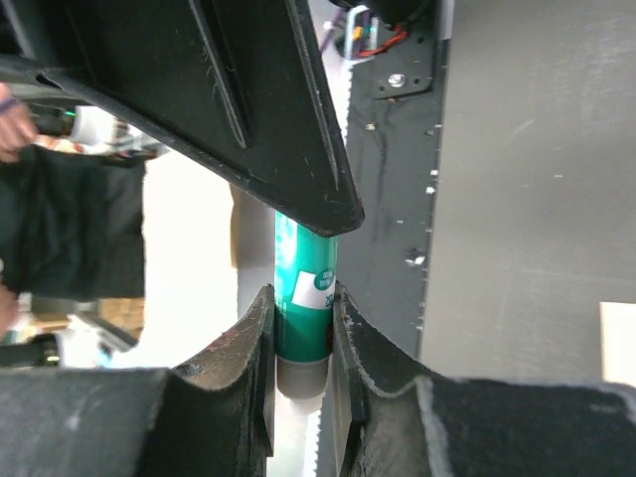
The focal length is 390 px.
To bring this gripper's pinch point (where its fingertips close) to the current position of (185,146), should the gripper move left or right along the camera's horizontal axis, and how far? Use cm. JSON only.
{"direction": "left", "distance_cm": 2.9}

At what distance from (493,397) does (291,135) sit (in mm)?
79

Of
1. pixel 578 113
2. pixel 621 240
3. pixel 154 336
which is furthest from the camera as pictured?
pixel 154 336

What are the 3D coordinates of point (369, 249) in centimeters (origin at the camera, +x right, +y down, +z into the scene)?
(5.4, 0.9, 41.4)

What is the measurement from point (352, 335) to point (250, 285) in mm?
458

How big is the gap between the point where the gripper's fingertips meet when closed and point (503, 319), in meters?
0.240

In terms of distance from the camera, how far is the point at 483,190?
1.115 ft

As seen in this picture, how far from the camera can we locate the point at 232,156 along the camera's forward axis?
9.9 centimetres

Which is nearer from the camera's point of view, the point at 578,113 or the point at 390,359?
the point at 390,359

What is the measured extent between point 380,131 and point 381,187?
5.9 cm

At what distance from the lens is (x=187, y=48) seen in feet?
0.297

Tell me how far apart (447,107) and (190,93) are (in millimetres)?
324

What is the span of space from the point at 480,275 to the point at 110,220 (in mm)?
781

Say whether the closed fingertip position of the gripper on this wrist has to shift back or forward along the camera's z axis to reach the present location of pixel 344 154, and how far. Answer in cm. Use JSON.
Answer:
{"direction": "back", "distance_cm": 4.8}

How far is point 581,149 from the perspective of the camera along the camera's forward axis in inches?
11.43

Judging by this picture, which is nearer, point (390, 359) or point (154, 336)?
point (390, 359)

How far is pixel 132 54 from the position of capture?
9.1 centimetres

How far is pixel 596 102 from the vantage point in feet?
0.935

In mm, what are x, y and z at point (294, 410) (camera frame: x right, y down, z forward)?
(-7, 53, 122)

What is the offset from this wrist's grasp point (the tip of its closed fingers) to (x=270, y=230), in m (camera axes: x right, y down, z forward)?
(-0.059, -0.036, 0.374)

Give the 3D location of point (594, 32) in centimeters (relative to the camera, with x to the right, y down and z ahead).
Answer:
(20.7, -15.6, 28.8)

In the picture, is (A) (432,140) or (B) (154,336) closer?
(A) (432,140)

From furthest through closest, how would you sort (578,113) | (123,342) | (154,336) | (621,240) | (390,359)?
1. (123,342)
2. (154,336)
3. (578,113)
4. (621,240)
5. (390,359)

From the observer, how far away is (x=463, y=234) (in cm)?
35.0

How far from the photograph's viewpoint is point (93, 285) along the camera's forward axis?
0.861 m

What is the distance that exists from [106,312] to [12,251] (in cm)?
24.4

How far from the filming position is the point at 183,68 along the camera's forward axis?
0.092 meters
